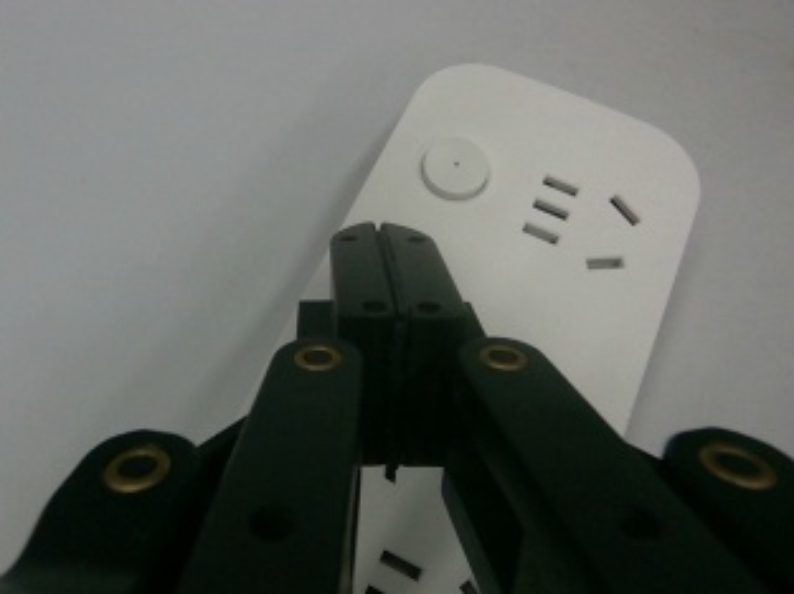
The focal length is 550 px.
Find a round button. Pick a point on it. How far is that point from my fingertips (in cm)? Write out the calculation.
Where the fingertips would meet: pixel (364, 276), depth ≈ 10.8 cm
Round button: pixel (455, 168), depth ≈ 12.3 cm
Ahead = object depth − fingertip depth = 12.3 − 10.8 = 1.5 cm
Right of the fingertips ≈ 2.1 cm
Down from the fingertips ≈ -2.5 cm
Distance = √(ahead² + right² + down²) = √(1.5² + 2.1² + (-2.5)²) = 3.6 cm
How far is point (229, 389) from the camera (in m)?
0.14
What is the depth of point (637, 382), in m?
0.11
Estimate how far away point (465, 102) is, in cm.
13.0
